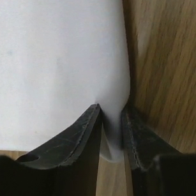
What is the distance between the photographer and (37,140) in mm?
177

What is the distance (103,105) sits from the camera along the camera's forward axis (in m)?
0.147

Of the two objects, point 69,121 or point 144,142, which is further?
point 69,121

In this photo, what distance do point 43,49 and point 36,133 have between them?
0.190ft

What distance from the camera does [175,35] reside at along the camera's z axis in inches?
4.97

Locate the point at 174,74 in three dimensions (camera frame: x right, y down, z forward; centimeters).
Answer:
(4.2, -1.3, 13.3)

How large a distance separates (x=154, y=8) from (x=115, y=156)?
0.299 ft

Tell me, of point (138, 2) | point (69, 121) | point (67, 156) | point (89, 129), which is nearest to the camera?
point (67, 156)

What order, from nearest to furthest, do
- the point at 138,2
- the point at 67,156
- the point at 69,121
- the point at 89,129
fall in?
the point at 67,156
the point at 89,129
the point at 138,2
the point at 69,121

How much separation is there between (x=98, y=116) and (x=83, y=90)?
2.9 centimetres

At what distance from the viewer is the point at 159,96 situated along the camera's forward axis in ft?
0.461

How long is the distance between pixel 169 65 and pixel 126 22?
0.033 meters

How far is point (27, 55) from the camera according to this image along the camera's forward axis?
155mm

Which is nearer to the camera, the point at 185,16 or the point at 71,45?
the point at 185,16

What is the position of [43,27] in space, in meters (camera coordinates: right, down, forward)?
(-0.031, -0.041, 0.145)

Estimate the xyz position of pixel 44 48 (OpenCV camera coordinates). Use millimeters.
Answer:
(-31, -30, 150)

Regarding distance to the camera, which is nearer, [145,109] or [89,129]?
[89,129]

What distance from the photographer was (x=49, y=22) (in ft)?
0.469

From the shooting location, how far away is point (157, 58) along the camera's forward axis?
134 millimetres

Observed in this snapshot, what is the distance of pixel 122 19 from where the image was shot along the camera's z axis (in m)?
0.132

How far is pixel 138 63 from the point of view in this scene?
0.457 feet

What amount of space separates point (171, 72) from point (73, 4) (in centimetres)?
6.5
